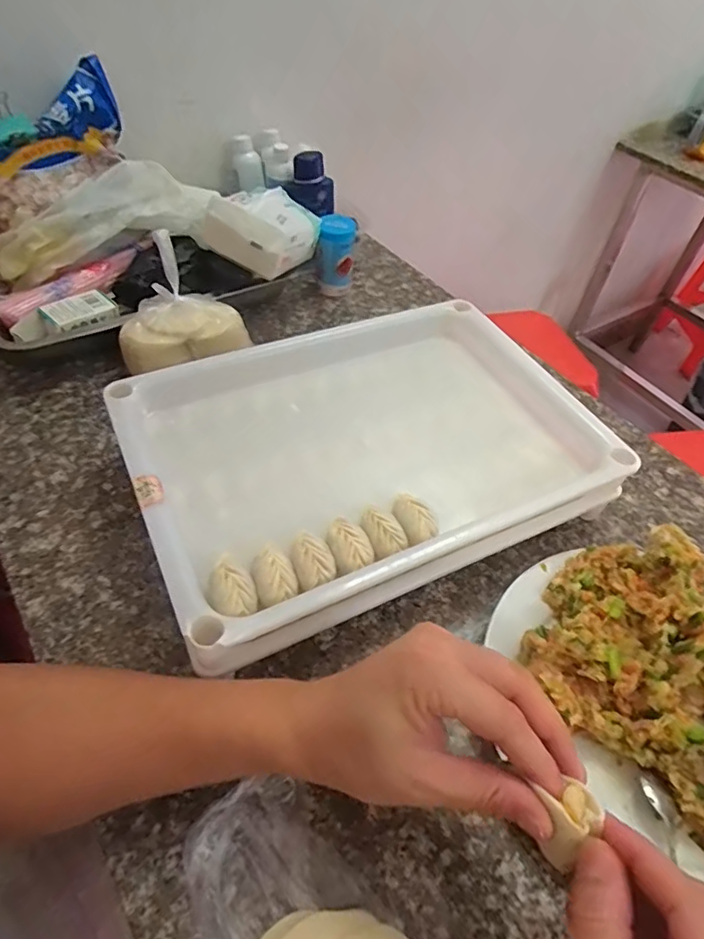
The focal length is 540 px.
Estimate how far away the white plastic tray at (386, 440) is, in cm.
47.0
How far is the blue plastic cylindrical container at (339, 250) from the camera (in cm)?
69.6
